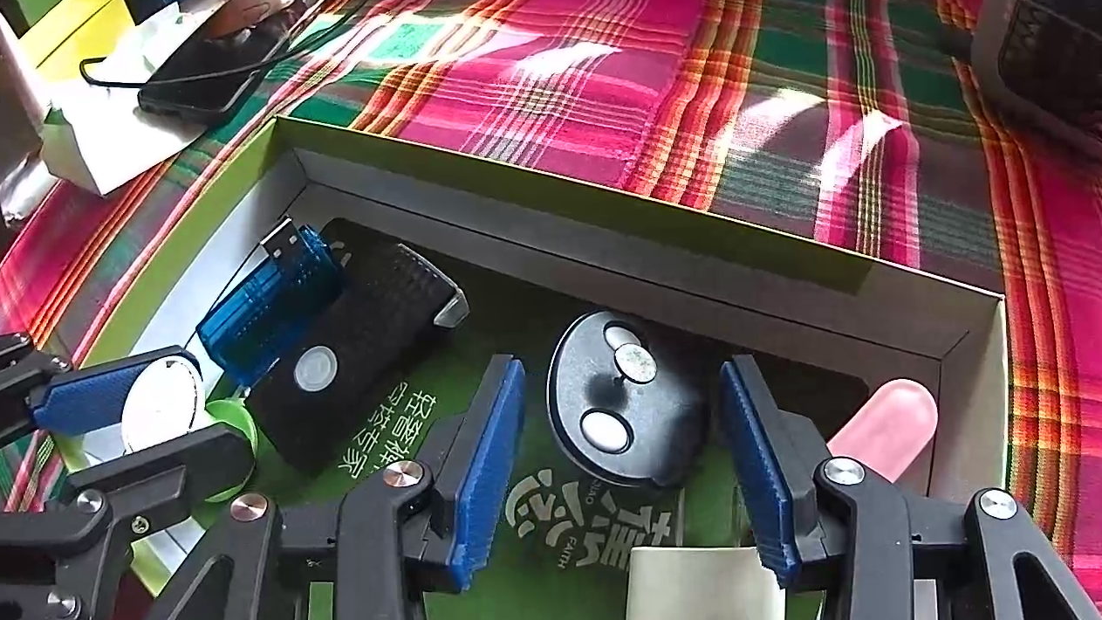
Tell me the distance between the pink capsule at pixel (887, 427) and the round black key fob at pixel (626, 409).
1: 59mm 2: 28mm 3: 14mm 4: 7mm
1
what depth is the pink capsule at
1: 101mm 2: 69mm 3: 47mm
1
Edge to edge, how wide is the round black key fob?
1: 38mm 2: 21mm
1
